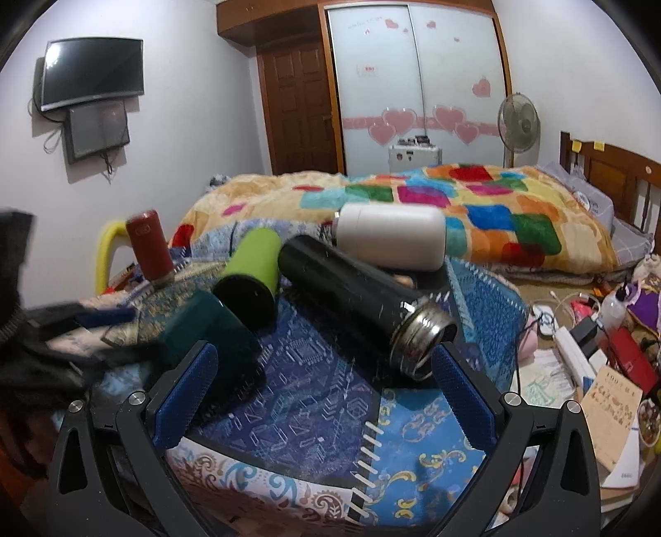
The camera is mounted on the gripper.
Looking at the point at (474, 125) and the bed located at (475, 207), the one further back is the point at (474, 125).
The white bottle located at (393, 236) appears at a camera distance of 0.284 metres.
The camera sees the point at (369, 221) at a depth of 0.296 metres.
The photo places the point at (256, 484) at a depth of 0.113 metres.
Of the black flask located at (355, 306) and the point at (450, 347), the shallower in depth is the point at (450, 347).
